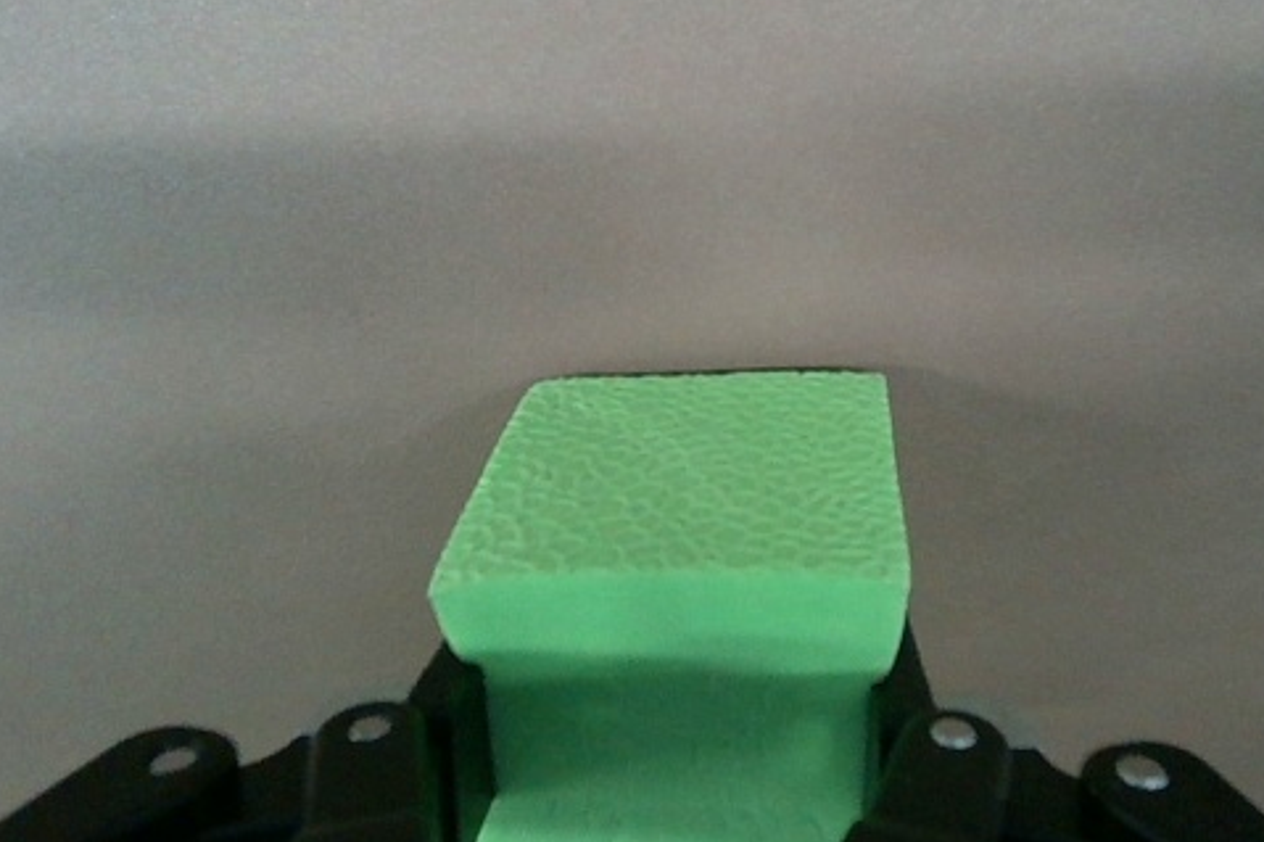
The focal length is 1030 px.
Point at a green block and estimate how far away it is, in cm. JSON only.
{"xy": [671, 576], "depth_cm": 11.8}
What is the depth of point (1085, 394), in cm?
18.2
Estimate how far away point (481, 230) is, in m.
0.172
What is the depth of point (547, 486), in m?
0.138
